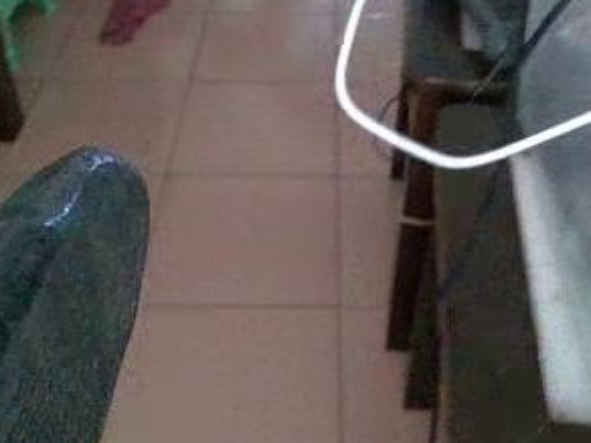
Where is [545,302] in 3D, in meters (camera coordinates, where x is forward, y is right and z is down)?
(0.583, 0.179, 0.057)

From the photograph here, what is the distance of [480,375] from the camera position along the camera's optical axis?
0.557m

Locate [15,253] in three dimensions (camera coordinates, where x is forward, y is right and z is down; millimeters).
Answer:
(74, -24, 3)

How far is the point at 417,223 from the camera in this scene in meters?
0.919

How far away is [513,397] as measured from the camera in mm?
541

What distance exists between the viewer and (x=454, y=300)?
0.603 meters

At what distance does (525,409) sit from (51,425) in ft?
1.640

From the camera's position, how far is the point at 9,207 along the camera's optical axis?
83 mm

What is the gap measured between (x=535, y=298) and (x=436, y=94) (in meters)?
0.252

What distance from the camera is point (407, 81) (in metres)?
0.809

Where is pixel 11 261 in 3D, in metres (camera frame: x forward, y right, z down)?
(0.073, -0.024, 0.003)

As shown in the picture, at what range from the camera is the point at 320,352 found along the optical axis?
40.91 inches

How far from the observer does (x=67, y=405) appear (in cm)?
7.9

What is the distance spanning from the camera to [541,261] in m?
0.604
